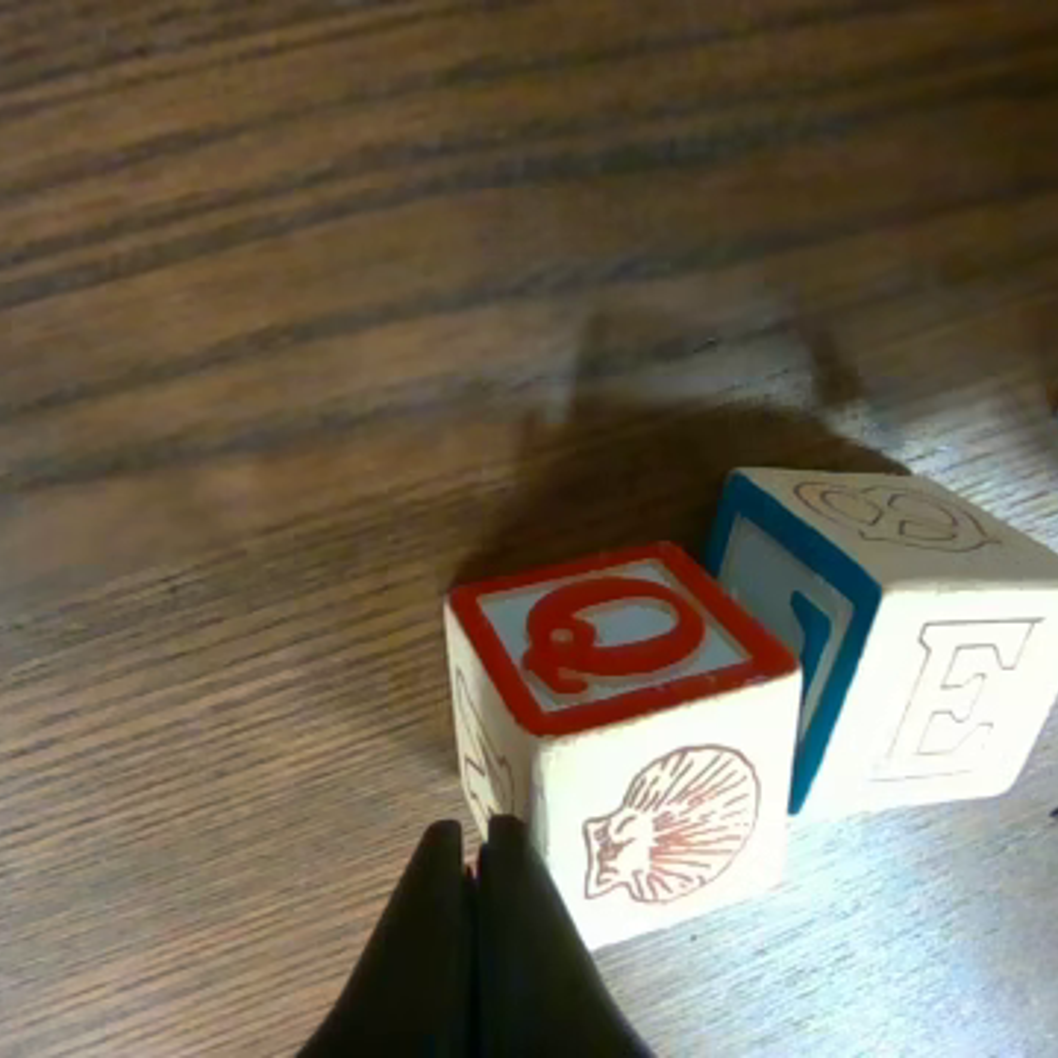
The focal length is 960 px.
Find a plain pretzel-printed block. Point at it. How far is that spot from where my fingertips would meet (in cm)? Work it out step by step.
Where the fingertips would meet: pixel (476, 869), depth ≈ 9.5 cm
Plain pretzel-printed block: pixel (621, 680), depth ≈ 9.6 cm
Ahead = object depth - fingertip depth = 9.6 - 9.5 = 0.1 cm
Right of the fingertips ≈ 1.5 cm
Down from the fingertips ≈ -1.9 cm
Distance = sqrt(ahead^2 + right^2 + down^2) = sqrt(0.1^2 + 1.5^2 + (-1.9)^2) = 2.4 cm
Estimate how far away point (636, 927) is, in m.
0.103
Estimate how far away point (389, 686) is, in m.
0.117
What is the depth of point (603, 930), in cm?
10.2
